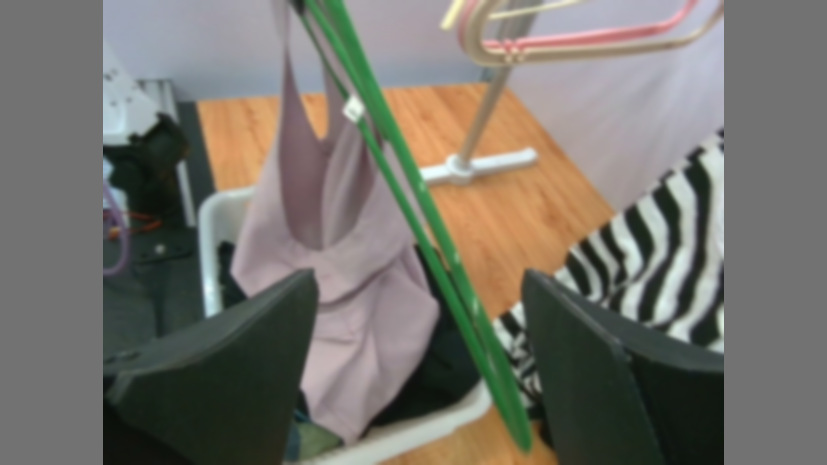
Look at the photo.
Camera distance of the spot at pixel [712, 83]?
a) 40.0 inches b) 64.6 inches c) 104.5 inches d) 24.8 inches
d
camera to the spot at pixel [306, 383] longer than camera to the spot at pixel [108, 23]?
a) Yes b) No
b
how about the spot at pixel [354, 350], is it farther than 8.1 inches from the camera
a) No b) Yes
b
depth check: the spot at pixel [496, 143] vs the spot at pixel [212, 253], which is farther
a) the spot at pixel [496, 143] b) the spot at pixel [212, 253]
a
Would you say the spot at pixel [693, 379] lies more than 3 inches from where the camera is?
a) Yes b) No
b
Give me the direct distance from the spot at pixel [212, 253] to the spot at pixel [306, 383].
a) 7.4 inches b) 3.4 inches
a
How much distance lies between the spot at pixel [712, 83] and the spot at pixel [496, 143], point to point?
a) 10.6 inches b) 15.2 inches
b
